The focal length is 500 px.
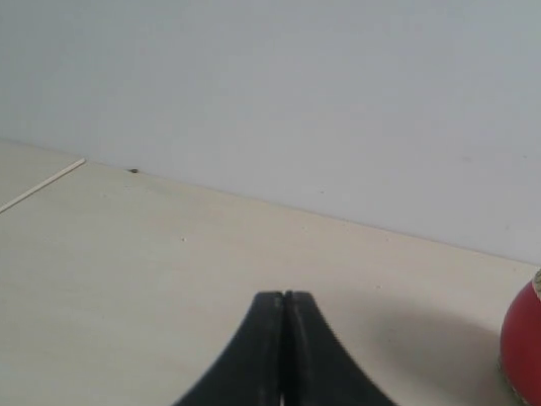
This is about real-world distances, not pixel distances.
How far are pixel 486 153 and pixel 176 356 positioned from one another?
0.405 metres

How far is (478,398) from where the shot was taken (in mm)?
415

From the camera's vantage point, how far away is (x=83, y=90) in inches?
25.06

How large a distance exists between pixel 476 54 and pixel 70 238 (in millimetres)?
465

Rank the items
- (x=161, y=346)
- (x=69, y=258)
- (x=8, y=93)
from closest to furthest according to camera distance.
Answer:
(x=161, y=346), (x=69, y=258), (x=8, y=93)

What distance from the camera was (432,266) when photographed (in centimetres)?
59.9

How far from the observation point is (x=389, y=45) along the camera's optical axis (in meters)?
0.529

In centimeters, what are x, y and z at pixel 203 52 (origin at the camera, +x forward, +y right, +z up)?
(57.7, -7.7, 17.4)

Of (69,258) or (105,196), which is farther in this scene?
(105,196)

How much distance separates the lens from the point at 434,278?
22.66 inches

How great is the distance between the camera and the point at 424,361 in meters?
0.444

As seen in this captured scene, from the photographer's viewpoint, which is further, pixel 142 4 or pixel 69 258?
pixel 142 4

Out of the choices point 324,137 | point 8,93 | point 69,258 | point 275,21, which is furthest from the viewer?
point 8,93

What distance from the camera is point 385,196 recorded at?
0.623 m

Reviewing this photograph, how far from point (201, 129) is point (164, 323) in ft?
0.907

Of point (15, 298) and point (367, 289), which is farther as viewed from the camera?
point (367, 289)

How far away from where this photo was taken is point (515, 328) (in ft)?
1.344

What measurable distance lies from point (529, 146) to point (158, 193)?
0.448 meters

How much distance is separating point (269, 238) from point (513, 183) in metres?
0.293

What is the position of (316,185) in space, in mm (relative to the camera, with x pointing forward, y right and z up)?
(635, 58, 22)

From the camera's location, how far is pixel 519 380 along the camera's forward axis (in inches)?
15.96

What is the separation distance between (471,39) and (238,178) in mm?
319

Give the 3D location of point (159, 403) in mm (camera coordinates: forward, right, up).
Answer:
(359, -78, -141)
